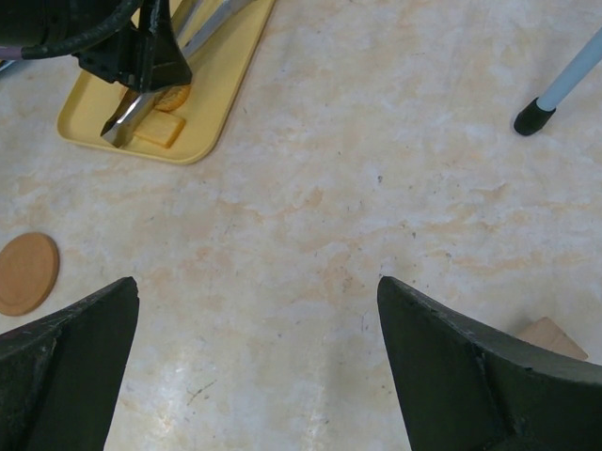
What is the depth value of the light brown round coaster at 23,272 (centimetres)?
~40.6cm
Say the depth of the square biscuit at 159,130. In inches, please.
~16.3in
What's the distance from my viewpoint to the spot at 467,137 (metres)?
~0.343m
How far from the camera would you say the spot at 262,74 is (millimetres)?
~419mm
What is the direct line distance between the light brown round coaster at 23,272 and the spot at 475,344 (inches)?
~18.1in
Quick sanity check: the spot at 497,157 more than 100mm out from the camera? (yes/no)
yes
